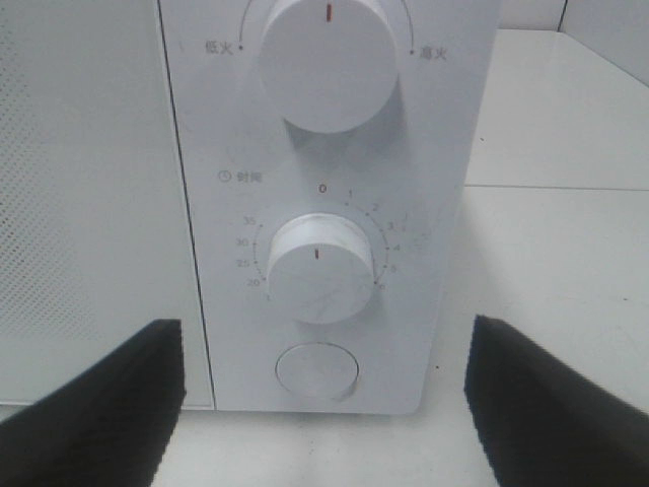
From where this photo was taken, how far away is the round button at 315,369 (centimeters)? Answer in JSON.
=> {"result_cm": 22.4}
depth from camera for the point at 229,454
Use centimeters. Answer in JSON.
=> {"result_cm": 24.2}
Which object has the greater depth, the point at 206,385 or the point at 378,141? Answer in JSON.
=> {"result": "point at 206,385"}
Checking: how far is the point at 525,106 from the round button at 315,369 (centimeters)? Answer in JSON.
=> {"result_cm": 54.2}
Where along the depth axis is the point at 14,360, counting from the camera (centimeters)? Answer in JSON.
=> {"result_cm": 22.8}
